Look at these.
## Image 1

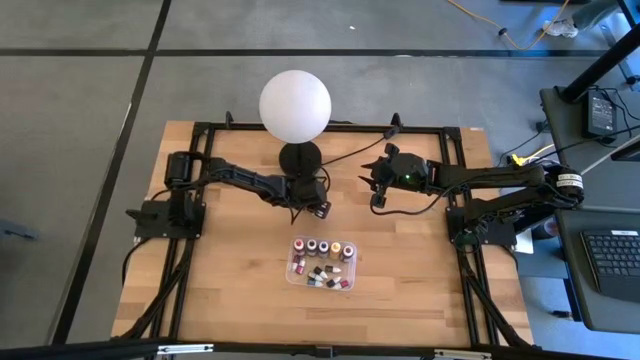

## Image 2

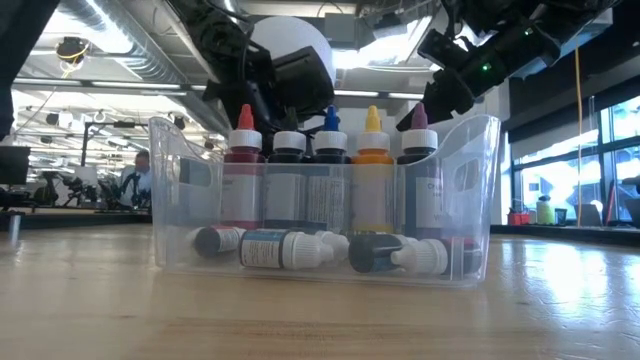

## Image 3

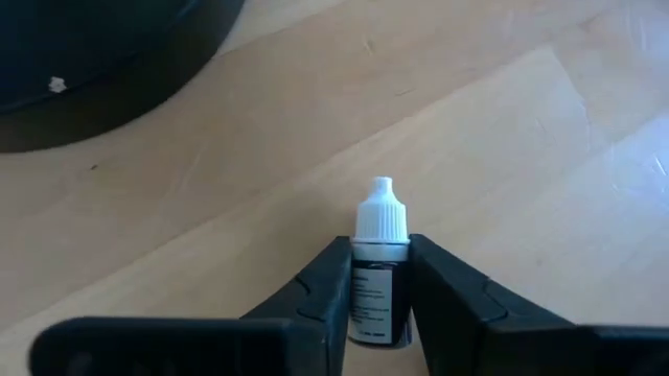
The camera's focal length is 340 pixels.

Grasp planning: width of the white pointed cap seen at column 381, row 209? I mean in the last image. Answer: About 1.4 cm.
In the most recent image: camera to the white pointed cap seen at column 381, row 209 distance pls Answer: Close to 9.8 cm.
